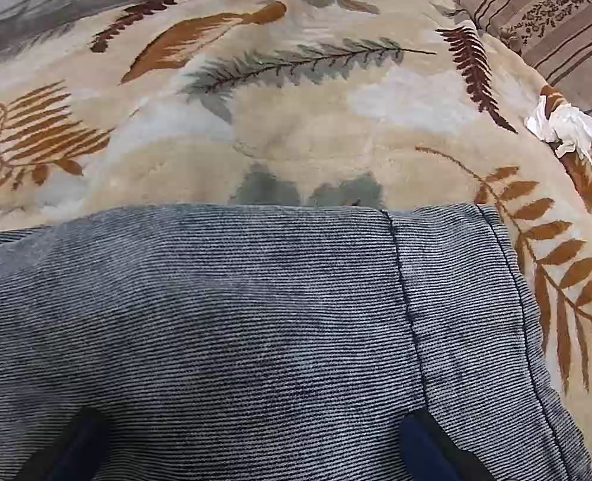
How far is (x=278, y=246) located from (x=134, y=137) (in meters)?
0.081

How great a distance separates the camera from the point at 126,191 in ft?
0.427

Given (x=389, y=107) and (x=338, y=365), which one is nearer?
(x=338, y=365)

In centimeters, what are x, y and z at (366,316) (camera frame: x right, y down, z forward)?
(2.3, 2.4, 11.4)

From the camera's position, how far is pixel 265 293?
0.365 feet

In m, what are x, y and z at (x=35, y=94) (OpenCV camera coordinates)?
(-0.203, -0.132, 0.226)

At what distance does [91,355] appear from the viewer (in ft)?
0.305

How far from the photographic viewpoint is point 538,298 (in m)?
0.153

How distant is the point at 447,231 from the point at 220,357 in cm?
10.2

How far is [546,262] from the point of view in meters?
0.168

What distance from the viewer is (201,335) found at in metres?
0.101

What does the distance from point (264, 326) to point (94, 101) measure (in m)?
0.213

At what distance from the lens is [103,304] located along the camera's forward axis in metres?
0.101

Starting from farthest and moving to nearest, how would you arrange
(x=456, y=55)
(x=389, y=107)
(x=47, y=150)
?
(x=456, y=55)
(x=389, y=107)
(x=47, y=150)

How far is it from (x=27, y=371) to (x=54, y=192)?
105 millimetres

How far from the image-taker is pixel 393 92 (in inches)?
9.75
